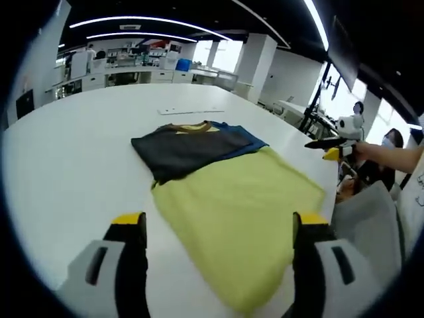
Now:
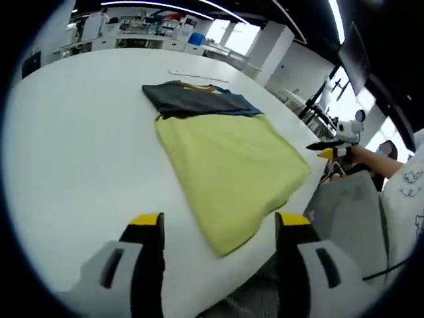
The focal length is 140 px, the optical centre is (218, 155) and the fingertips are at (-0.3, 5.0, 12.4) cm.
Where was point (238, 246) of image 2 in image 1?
[261, 304]
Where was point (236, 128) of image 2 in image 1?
[241, 172]
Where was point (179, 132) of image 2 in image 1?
[180, 198]
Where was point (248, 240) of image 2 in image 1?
[271, 297]
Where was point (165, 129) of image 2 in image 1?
[164, 198]
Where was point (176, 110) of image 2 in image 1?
[173, 172]
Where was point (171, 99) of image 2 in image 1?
[165, 157]
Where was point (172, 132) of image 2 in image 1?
[172, 199]
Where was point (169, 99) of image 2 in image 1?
[164, 157]
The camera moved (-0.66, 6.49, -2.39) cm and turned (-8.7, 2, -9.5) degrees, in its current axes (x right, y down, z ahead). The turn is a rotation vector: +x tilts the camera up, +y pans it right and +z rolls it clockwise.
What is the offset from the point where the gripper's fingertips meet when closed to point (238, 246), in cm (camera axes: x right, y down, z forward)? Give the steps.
In image 1: (261, 304)
Lens distortion: too large to triangulate
Depth by eye ≈ 14.6 cm
Right of the camera ≈ 2.5 cm
Down from the camera ≈ 11.3 cm
From the fingertips = (right, down, depth) - fingertips = (2.5, 11.3, 14.6) - (-0.3, 5.0, 12.4) = (2.8, 6.3, 2.2) cm
Between the fingers? no
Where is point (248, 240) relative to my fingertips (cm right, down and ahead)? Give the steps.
In image 1: (271, 297)
Lens distortion: too large to triangulate
Depth by eye ≈ 15.9 cm
Right of the camera ≈ 4.1 cm
Down from the camera ≈ 11.5 cm
From the fingertips = (right, down, depth) - fingertips = (4.1, 11.5, 15.9) - (-0.3, 5.0, 12.4) = (4.4, 6.5, 3.5) cm
Between the fingers? no
